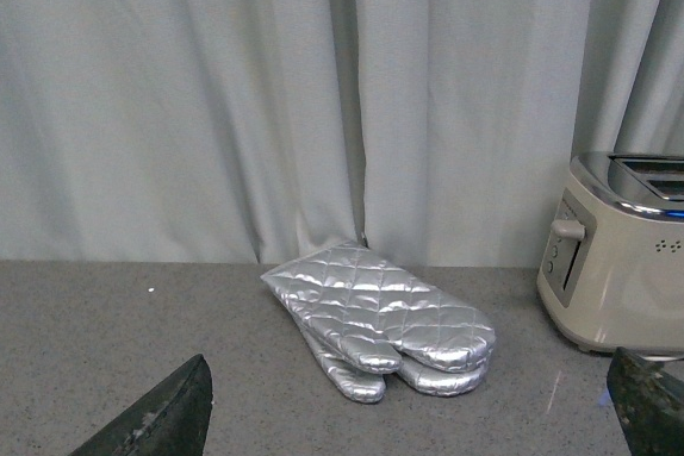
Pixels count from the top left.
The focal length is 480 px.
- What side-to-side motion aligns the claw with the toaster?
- Relative to the jaws, the side-to-side position of the toaster is 10.3 inches right.
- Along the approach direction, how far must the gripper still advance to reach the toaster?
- The forward distance from the fingertips along the approach axis to the toaster is 12.6 inches.
